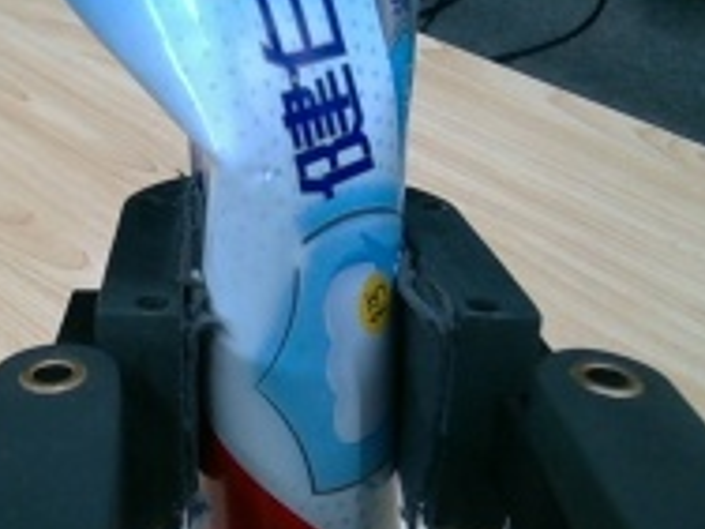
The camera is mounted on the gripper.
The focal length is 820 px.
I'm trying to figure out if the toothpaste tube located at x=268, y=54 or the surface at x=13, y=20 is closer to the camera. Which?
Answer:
toothpaste tube located at x=268, y=54
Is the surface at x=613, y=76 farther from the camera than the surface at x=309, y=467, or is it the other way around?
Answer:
surface at x=613, y=76
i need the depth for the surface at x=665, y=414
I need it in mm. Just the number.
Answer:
73
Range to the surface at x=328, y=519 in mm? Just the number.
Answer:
87
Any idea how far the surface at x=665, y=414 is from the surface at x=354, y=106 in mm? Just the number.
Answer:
38
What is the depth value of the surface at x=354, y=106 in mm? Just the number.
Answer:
79
